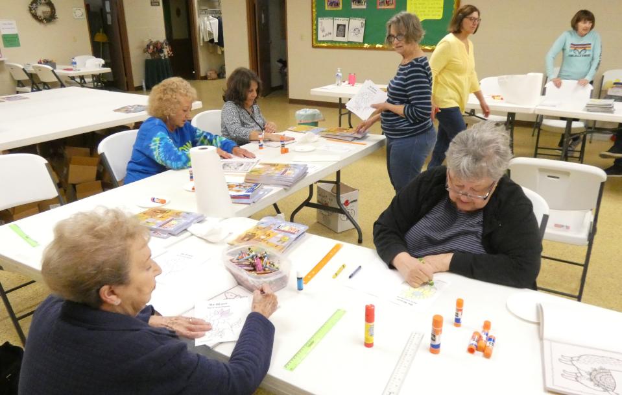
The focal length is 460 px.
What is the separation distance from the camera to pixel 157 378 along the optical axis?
37.0 inches

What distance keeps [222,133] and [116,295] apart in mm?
2365

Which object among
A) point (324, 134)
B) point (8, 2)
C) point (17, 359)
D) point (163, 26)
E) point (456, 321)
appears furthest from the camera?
point (163, 26)

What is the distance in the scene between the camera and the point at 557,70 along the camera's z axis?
5.72 metres

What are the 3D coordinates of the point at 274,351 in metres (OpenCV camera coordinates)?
(-0.09, 0.40, 1.20)

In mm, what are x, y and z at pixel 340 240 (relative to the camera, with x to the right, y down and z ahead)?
(217, 309, 3324)

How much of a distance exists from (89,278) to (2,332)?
1.93m

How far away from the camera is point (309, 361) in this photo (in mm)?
1150

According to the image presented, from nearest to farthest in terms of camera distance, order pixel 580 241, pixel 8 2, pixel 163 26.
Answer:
pixel 580 241, pixel 8 2, pixel 163 26

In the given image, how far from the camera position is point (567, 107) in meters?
4.16

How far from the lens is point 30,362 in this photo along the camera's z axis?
97 cm

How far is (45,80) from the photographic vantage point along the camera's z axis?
6312 mm

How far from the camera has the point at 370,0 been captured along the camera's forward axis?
6902 mm

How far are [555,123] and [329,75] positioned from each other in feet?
13.0

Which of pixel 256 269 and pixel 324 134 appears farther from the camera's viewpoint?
pixel 324 134

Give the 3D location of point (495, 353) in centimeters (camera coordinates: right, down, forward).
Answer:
(47, 39, 116)

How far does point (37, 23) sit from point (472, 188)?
346 inches

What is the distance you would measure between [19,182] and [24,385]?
169 centimetres

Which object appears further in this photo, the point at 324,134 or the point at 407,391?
the point at 324,134

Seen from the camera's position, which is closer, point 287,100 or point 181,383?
point 181,383

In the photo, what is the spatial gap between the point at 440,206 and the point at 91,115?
10.5 feet

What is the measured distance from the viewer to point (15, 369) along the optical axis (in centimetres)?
149

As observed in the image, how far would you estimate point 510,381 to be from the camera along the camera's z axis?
107 cm
